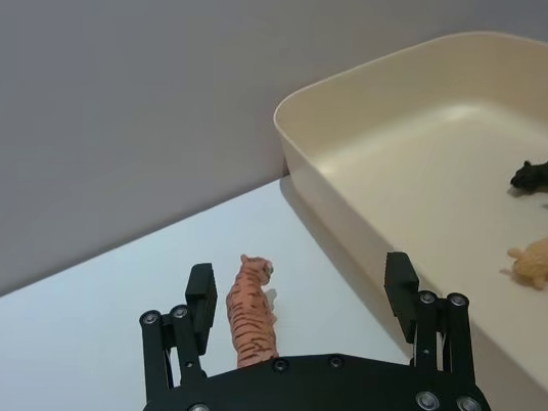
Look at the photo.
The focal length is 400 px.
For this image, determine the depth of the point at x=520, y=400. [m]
About 0.171 meters.

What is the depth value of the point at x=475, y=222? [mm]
About 304 millimeters.

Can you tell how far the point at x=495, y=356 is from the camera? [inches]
About 6.8 inches.

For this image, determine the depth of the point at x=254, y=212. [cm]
About 37.1 centimeters.

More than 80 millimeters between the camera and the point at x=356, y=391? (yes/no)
Yes.

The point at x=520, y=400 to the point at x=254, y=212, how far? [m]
About 0.247 meters.

